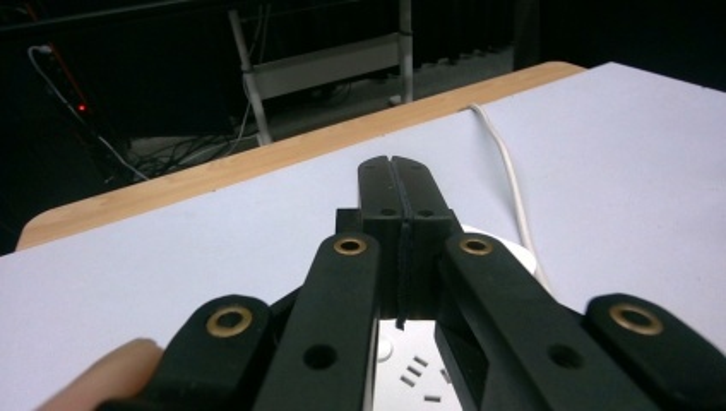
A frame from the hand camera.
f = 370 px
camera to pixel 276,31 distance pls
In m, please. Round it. 1.97 metres.
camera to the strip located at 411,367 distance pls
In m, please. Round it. 0.19 metres.
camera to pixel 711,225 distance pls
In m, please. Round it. 0.29 metres.
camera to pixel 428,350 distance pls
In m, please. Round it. 0.20 metres.
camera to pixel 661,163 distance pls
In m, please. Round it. 0.36 metres.
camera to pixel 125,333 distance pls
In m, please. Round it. 0.26 metres.
